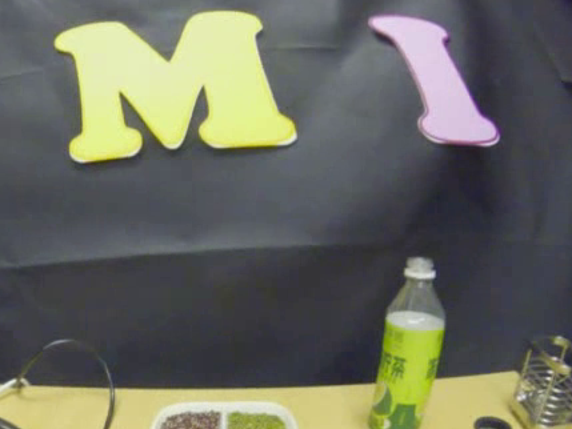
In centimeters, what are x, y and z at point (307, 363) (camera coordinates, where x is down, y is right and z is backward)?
(26.0, 4.6, -66.5)

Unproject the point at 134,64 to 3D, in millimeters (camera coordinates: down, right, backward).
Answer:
(-286, -209, -641)

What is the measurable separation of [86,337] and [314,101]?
0.574 m

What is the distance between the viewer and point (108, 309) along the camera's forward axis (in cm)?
60.2

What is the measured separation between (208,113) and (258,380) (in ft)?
1.572

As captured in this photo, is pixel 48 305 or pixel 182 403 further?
pixel 48 305

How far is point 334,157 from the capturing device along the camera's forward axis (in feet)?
2.255

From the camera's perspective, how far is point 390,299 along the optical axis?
27.27 inches

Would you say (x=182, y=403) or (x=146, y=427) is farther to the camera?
(x=182, y=403)

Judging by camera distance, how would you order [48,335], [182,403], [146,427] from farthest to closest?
[48,335] > [182,403] > [146,427]

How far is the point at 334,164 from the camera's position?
68.8cm

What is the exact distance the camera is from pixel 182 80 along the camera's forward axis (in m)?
0.655

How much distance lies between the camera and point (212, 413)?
0.429 m

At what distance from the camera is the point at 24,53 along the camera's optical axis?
0.596m

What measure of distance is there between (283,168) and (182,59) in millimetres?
251

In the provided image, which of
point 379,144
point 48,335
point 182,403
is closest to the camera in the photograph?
point 182,403

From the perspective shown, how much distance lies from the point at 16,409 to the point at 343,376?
0.516m

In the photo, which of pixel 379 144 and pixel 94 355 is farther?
pixel 379 144

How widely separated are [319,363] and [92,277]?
39.8 centimetres

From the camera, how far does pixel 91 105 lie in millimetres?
620

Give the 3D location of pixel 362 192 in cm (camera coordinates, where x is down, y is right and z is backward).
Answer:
(-4.5, 12.6, -69.1)

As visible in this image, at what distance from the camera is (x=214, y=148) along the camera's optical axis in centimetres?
65.6

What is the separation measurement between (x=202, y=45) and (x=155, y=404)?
24.34 inches
